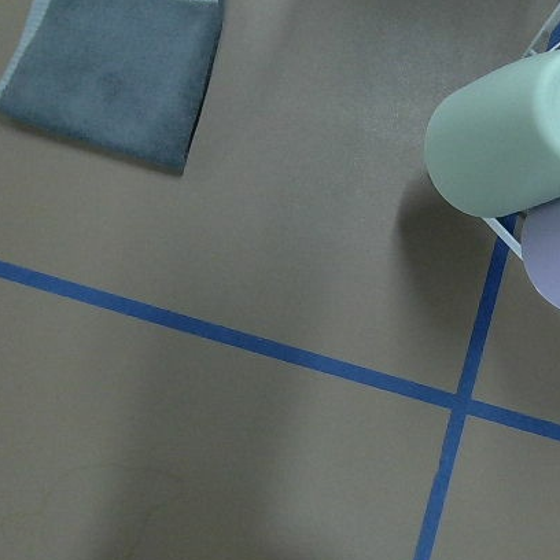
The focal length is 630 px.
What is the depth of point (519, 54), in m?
0.447
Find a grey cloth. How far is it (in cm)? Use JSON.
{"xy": [110, 65], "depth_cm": 41.2}
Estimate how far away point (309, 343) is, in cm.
40.7
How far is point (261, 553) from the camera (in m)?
0.386
